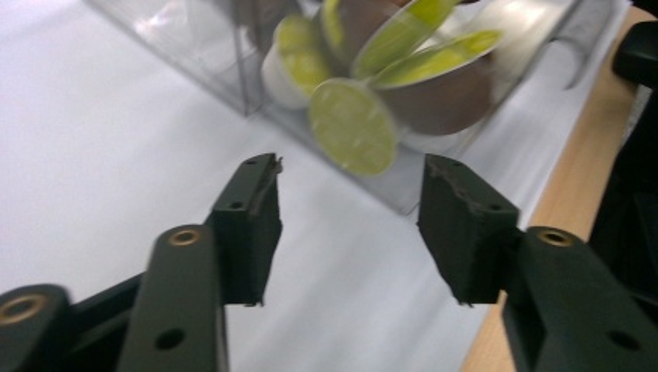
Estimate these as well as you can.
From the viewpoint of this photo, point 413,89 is 13.0 centimeters away.
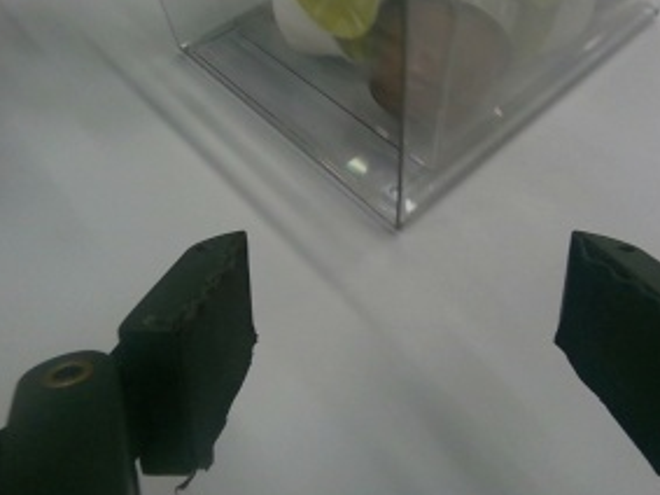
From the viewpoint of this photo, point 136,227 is 20.1 centimeters away.
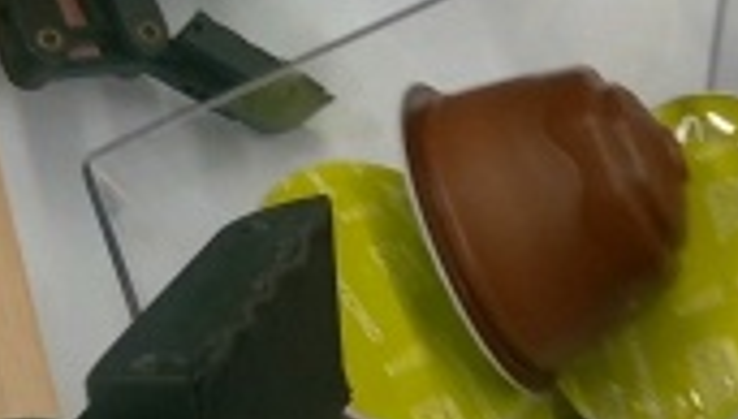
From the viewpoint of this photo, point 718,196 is 14.9 centimeters away.
